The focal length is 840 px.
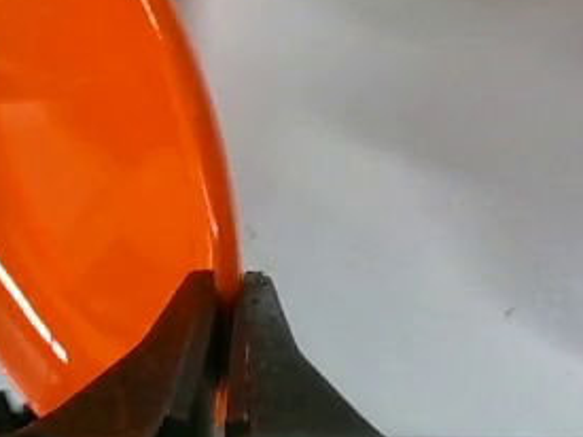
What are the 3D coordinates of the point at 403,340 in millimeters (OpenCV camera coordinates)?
(47, 51, 356)

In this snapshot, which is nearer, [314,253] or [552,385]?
[552,385]

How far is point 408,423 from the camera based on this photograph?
0.366m

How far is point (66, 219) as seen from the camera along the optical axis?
0.692 ft

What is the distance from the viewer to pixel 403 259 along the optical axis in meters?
0.347

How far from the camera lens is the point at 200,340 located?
10.8 centimetres

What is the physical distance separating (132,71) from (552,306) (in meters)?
0.180

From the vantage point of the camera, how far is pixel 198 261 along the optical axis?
0.565 feet

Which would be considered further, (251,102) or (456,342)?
(251,102)

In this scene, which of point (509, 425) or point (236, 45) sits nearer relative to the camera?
point (509, 425)

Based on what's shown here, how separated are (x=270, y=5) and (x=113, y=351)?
8.88 inches

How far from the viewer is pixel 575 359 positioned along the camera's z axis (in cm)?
28.8

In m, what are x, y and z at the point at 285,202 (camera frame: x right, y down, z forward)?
(-0.003, -0.008, 0.407)

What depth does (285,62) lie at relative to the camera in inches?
15.15

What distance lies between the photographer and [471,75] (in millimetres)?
298

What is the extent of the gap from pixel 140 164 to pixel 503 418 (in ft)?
0.648

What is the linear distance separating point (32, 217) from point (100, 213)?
3.1 centimetres

